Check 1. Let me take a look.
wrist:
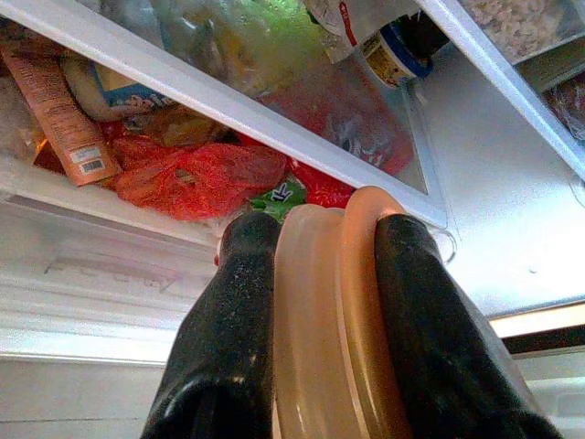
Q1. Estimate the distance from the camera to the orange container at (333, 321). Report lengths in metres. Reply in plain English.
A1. Relative to the camera, the orange container at (333, 321) sits at a depth of 0.074 metres.

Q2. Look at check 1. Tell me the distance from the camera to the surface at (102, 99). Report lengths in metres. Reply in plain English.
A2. The surface at (102, 99) appears at a camera distance of 0.380 metres.

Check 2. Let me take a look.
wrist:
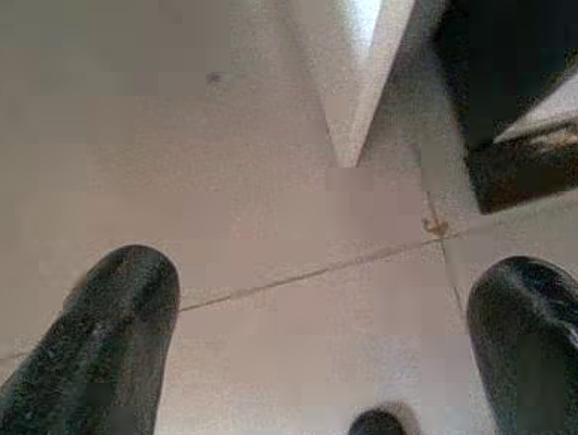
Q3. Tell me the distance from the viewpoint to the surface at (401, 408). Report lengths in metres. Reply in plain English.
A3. From the lens, the surface at (401, 408) is about 0.657 metres away.

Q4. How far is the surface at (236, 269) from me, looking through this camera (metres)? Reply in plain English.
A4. The camera depth at the surface at (236, 269) is 0.672 metres.

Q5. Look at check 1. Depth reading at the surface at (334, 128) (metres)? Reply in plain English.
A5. Relative to the camera, the surface at (334, 128) sits at a depth of 0.467 metres.

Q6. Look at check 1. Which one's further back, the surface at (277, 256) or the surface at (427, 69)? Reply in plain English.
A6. Of the surface at (277, 256) and the surface at (427, 69), the camera is farther from the surface at (427, 69).

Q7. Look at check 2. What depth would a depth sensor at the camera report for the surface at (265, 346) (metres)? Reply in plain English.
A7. The range from the camera to the surface at (265, 346) is 0.665 metres.

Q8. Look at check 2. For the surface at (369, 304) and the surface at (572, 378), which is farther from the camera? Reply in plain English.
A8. For the surface at (369, 304) versus the surface at (572, 378), the deeper object is the surface at (369, 304).

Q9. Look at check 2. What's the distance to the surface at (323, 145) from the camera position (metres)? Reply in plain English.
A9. The estimated depth of the surface at (323, 145) from the camera is 0.693 metres.

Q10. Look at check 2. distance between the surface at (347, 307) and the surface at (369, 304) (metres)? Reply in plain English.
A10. The estimated distance from the surface at (369, 304) to the surface at (347, 307) is 0.025 metres.

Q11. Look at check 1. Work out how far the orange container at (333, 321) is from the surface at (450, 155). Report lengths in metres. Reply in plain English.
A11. The real-world distance between the orange container at (333, 321) and the surface at (450, 155) is approximately 0.466 metres.

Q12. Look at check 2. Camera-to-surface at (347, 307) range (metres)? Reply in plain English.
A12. Seen from the camera, the surface at (347, 307) lies at a depth of 0.673 metres.

